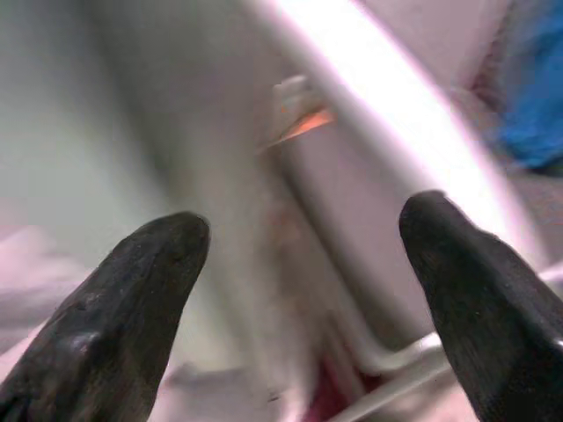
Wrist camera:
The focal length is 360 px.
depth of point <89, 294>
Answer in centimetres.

about 6.3 centimetres

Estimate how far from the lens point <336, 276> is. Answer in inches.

about 15.7 inches

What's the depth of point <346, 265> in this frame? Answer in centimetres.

about 40.4 centimetres

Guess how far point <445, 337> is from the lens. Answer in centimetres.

about 8.2 centimetres

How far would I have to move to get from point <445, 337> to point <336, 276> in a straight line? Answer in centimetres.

about 32.1 centimetres

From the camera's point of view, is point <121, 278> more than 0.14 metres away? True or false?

false

